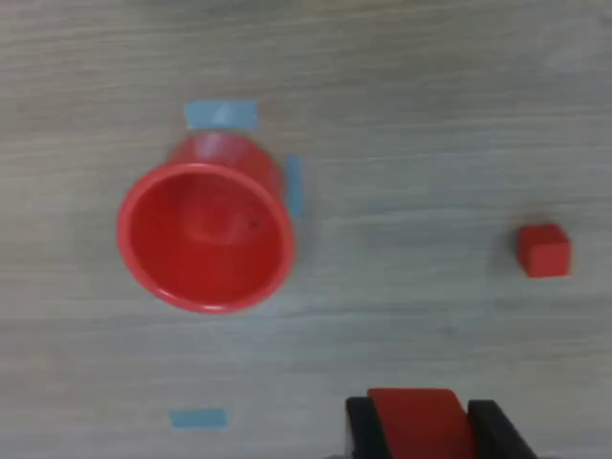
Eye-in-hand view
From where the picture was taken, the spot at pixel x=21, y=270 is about 414 millimeters away.
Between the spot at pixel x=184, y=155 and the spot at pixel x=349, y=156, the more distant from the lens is the spot at pixel x=349, y=156.
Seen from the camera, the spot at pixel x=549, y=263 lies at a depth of 374 millimeters.
